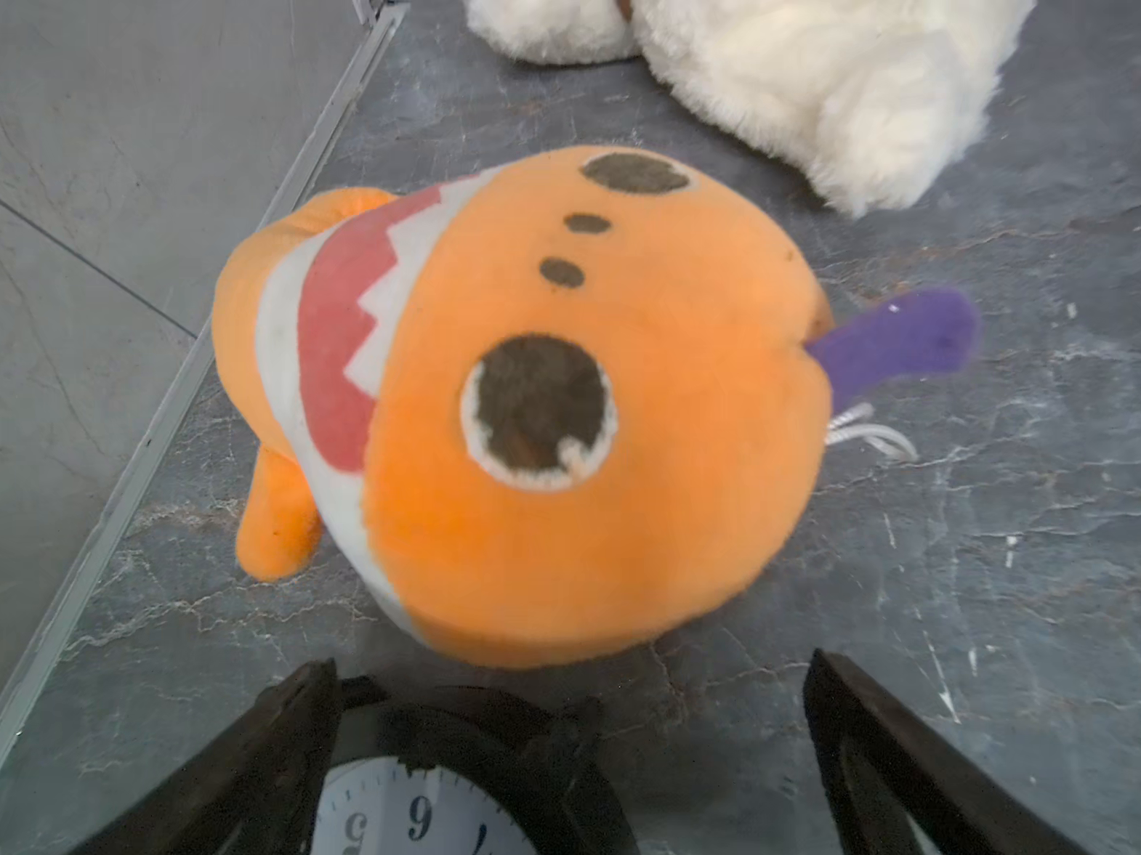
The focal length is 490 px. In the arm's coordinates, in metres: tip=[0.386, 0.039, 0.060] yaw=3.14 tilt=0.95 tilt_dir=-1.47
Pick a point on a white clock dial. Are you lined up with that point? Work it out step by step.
White clock dial: pixel (418, 823)
Going straight down, the gripper lands at: (598, 690)
Error right in the image ≈ -0.035 m
Error up in the image ≈ -0.022 m
Image right, in the arm's axes = (cos(yaw), sin(yaw)) = (cos(3.14), sin(3.14)) = (-1.000, 0.002)
Image up, in the arm's axes = (-sin(yaw), cos(yaw)) = (-0.002, -1.000)
Move = error right * image right + error up * image up = -0.035 * (-1.000, 0.002) + (-0.022) * (-0.002, -1.000) = (0.035, 0.022) m
Target = tip + move = (0.386, 0.039) + (0.035, 0.022) = (0.421, 0.061) m
Length of the move = sqrt(0.035^2 + 0.022^2) = 0.041 m
Lined up (within 0.02 m)? 0.041 >= 0.02, so no
